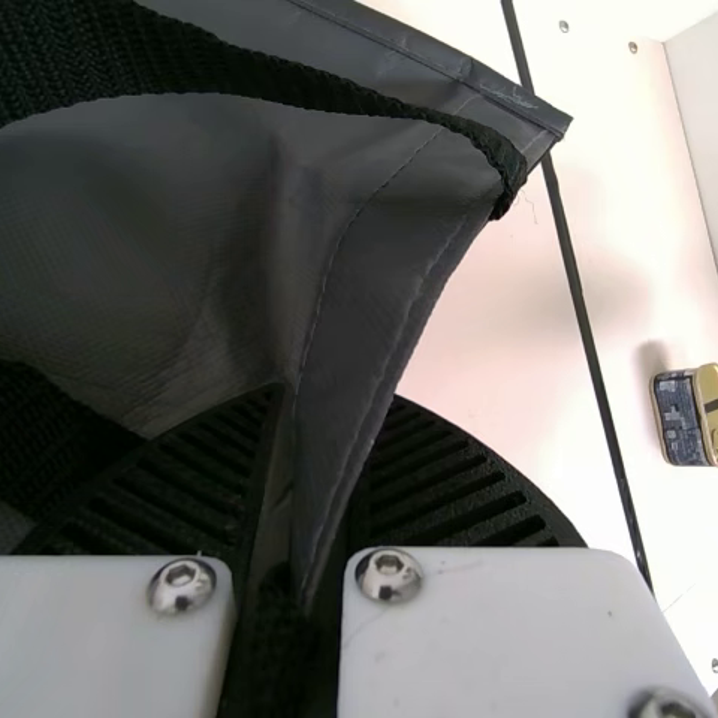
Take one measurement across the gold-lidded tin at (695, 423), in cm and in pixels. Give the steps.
Physical size ≈ 9.2 cm
Opposite edges: (685, 370), (703, 465)
Size in the image = √((703 - 685)² + (465 - 370)²) = 97 px
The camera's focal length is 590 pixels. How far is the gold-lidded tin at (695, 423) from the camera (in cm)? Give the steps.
Depth = focal length × physical size / size in the image = 590 × 9.2 / 97 = 56.0 cm
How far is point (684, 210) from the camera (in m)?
0.683
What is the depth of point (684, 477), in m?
0.593
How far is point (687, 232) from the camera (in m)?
0.677
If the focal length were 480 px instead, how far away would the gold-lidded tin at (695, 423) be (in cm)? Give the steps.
Depth = focal length × physical size / size in the image = 480 × 9.2 / 97 = 45.5 cm
